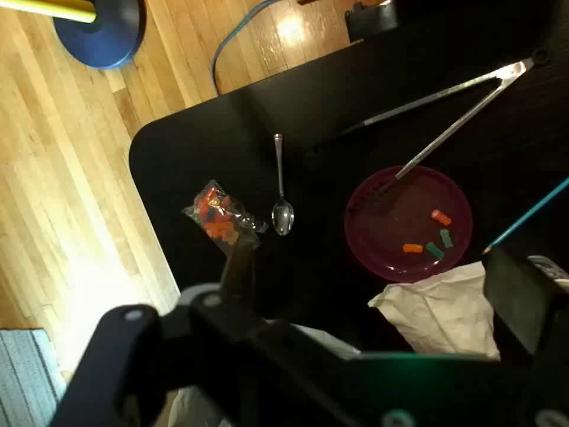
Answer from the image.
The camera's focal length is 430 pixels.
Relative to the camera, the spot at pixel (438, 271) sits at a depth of 0.669 m.
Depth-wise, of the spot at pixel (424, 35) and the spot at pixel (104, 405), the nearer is the spot at pixel (104, 405).
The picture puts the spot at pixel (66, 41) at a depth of 1.467 m.
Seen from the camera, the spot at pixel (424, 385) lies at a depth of 0.087 m.
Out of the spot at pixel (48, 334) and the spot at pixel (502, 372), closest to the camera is the spot at pixel (502, 372).
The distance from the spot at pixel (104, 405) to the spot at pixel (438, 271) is 0.651 m.
